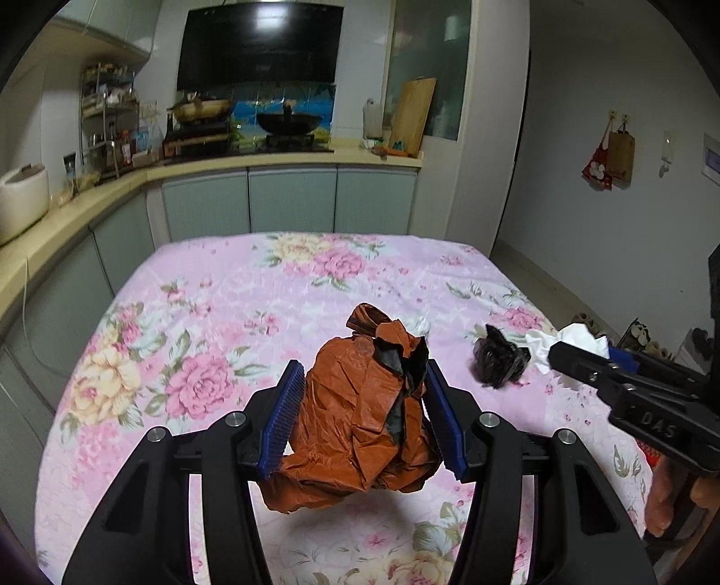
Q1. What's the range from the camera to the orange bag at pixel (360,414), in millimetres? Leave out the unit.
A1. 85

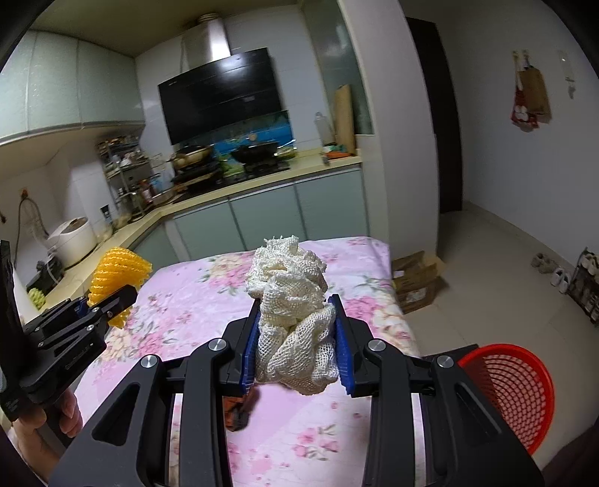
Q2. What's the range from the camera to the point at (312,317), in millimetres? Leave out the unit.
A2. 94

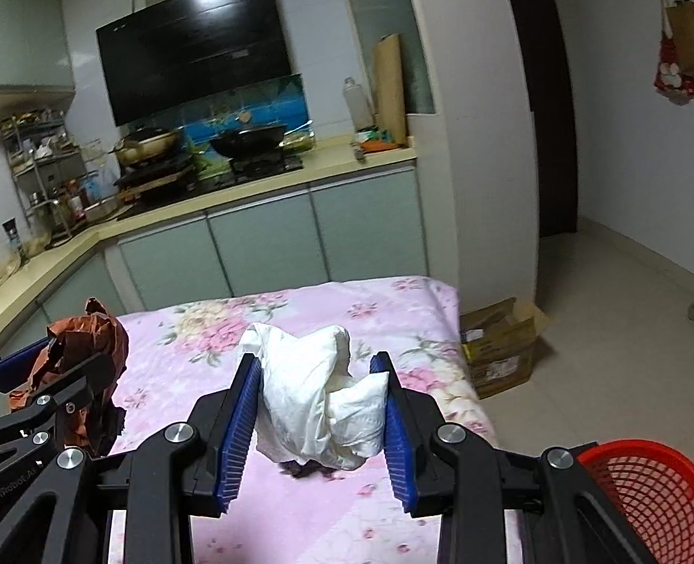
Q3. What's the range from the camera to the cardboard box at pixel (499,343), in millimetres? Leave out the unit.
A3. 1088

